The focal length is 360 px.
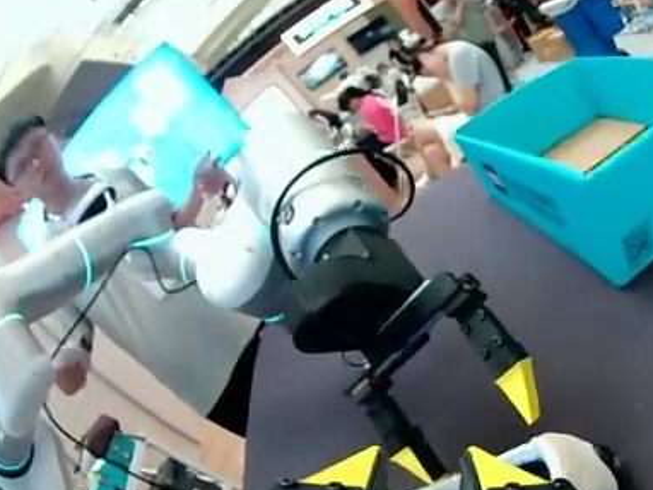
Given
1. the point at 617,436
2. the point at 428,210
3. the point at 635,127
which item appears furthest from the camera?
the point at 428,210

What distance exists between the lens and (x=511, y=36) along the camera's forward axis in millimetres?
3941

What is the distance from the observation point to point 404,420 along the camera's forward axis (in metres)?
0.244

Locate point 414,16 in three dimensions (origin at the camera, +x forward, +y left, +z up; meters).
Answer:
(5.486, -1.214, 4.243)

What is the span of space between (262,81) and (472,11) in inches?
149.12

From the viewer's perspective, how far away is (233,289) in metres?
0.359

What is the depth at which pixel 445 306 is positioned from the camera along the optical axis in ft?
0.709

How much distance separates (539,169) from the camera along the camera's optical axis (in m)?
0.309

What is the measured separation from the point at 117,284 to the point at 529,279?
2.882ft

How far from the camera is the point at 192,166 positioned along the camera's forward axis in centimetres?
138.7

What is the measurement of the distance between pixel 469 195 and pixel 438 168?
1.429 meters

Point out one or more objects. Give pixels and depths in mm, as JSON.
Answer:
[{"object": "shoe", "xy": [588, 475], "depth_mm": 119}]

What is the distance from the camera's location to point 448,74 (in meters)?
1.571

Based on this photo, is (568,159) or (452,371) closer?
(452,371)

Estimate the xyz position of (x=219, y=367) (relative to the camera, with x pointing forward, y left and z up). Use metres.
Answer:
(0.892, 0.297, -0.305)

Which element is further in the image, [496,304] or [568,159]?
[568,159]

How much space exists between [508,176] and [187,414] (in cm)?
329.7

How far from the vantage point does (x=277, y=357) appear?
78.0 cm
